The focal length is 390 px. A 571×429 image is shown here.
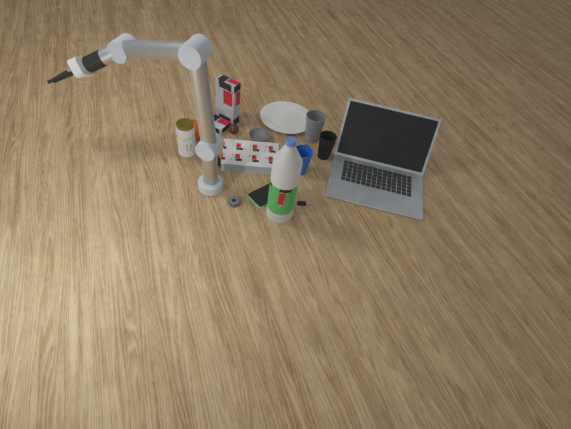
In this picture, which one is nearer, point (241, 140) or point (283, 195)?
point (283, 195)

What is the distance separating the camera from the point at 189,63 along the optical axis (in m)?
0.991

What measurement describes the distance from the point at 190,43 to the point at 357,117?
73.6cm

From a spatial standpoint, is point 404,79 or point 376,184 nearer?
point 376,184

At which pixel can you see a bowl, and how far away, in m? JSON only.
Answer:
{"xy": [259, 134], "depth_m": 1.572}

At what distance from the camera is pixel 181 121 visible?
1361mm

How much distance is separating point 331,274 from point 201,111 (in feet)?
1.989

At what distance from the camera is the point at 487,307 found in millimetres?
1177

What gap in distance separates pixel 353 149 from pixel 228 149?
48.3 centimetres

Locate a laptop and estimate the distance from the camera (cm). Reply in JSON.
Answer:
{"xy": [382, 159], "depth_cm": 152.2}

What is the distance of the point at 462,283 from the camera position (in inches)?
48.18

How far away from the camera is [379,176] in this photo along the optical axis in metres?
1.482

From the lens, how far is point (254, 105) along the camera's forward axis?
1.707m

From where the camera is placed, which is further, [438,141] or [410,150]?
[438,141]

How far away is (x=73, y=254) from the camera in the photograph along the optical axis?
44.20 inches

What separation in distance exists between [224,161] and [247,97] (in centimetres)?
47.5

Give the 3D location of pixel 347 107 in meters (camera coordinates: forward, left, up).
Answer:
(1.487, -0.234, 0.404)

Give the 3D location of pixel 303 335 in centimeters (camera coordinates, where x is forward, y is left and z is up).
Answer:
(104.9, -4.9, -32.3)

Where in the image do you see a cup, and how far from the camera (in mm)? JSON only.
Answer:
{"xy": [314, 126], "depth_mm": 1512}

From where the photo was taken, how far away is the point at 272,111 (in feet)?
5.517

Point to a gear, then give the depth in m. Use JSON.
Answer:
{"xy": [233, 201], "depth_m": 1.310}
